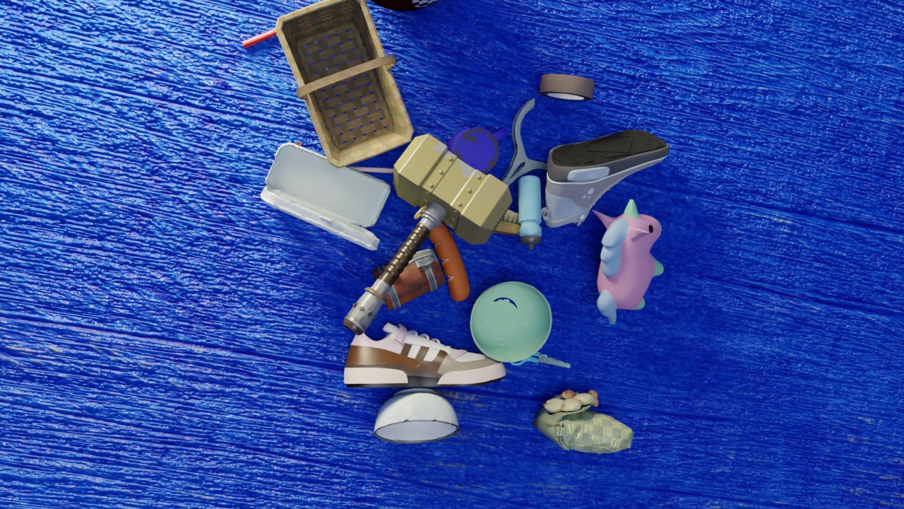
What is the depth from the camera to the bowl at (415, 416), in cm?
117.6
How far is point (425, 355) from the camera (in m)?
1.125
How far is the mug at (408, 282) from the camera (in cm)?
113.9
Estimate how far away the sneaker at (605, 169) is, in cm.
118.9
